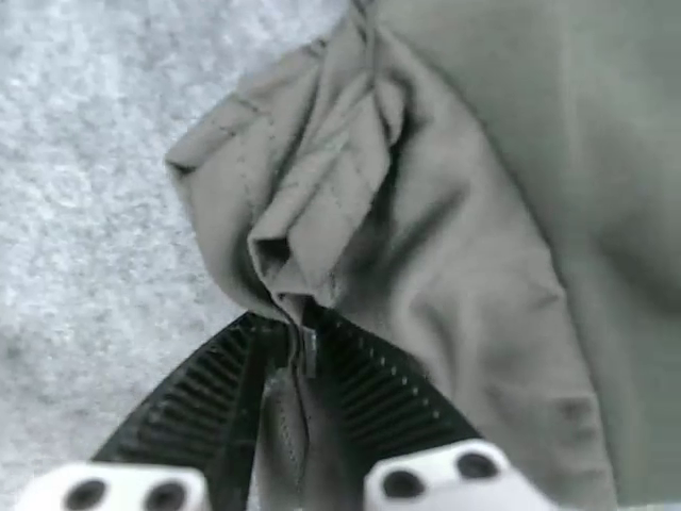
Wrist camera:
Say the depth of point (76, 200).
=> 107mm.
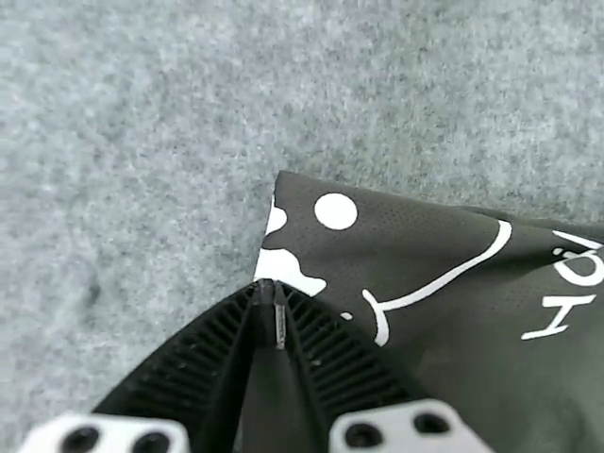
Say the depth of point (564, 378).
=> 147mm.
